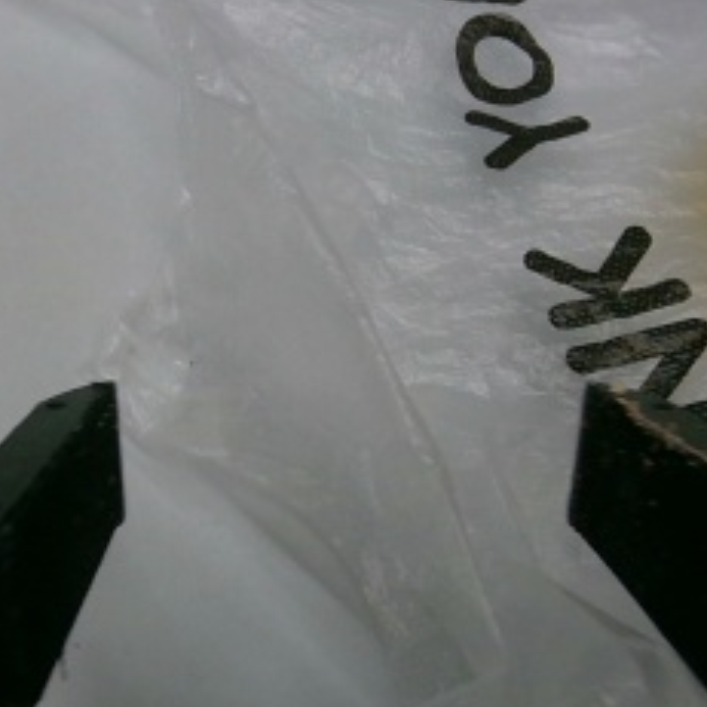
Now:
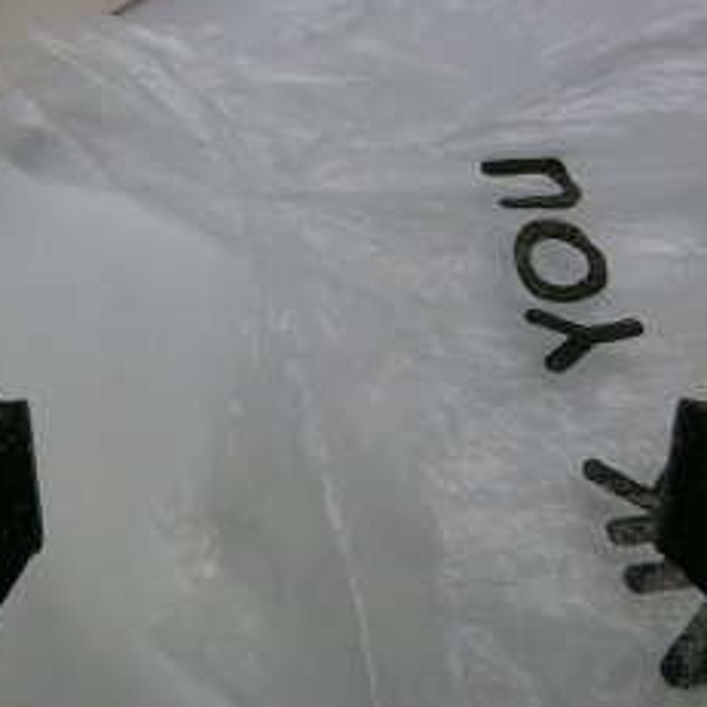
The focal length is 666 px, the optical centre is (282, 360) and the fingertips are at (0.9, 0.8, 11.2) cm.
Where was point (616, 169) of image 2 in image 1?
out of view
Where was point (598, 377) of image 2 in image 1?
[541, 172]
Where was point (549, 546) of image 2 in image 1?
[488, 332]
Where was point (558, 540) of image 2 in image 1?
[497, 326]
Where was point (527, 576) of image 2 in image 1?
[466, 362]
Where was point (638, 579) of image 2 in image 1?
[580, 361]
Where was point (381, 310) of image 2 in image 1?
[310, 105]
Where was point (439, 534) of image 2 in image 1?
[371, 326]
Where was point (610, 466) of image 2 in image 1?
[552, 255]
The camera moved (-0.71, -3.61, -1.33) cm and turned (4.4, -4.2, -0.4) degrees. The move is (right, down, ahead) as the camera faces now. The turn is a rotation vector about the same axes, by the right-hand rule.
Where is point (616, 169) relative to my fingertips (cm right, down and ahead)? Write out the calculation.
Same point in image 1: out of view, so can't triangulate
Depth by eye ≈ 20.5 cm
Right of the camera = (x - centre x) * depth / focal length = (616 - 282) * 20.5 / 666 = 10.3 cm
Down from the camera = (y - centre y) * depth / focal length = (169 - 360) * 20.5 / 666 = -5.9 cm
Offset = (right, down, depth) - fingertips = (10.3, -5.9, 20.5) - (0.9, 0.8, 11.2) = (9.4, -6.7, 9.3) cm
Would the fingertips close on that exact spot? no
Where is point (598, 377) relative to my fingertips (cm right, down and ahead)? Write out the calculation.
Same point in image 1: (541, 172)
Lens distortion: small
With the camera's turn undone = (541, 172) rotated by (-4.4, 4.2, 0.4) degrees = (595, 223)
Parallax in y = 223 - 377 = -154 px
Pixels from centre = 223 - 360 = -137 px
Depth = (focal length * move down - pixels from centre * move ahead) / parallax = (666 * (-3.61) - (-137) * (-1.33)) / (-154) = (-2404.26 - 182.21) / (-154) = -2586.47 / (-154) = 16.8 cm
Right of the camera = (x - centre x) * depth / focal length = (598 - 282) * 16.8 / 666 = 8.0 cm
Down from the camera = (y - centre y) * depth / focal length = (377 - 360) * 16.8 / 666 = 0.4 cm
Offset = (right, down, depth) - fingertips = (8.0, 0.4, 16.8) - (0.9, 0.8, 11.2) = (7.1, -0.4, 5.6) cm
Would the fingertips close on that exact spot? no
